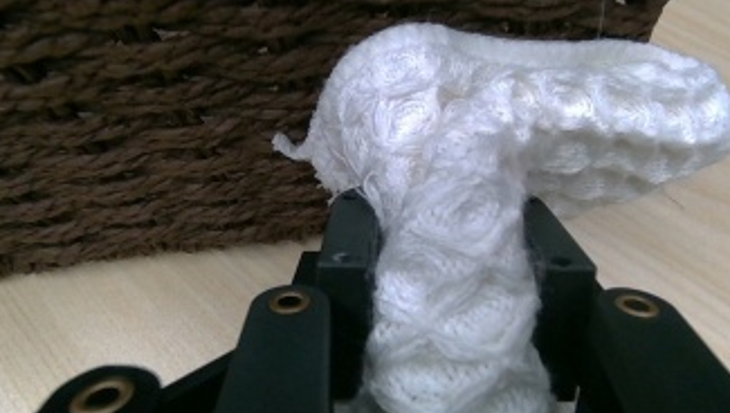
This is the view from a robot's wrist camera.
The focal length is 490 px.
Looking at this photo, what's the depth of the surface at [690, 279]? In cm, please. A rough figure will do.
17
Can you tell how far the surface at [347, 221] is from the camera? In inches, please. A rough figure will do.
3
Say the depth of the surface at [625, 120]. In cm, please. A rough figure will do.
8
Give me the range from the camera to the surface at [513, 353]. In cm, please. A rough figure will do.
7
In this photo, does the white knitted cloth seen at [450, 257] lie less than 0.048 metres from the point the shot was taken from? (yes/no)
No.
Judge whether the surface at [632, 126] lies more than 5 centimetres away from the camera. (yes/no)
Yes.
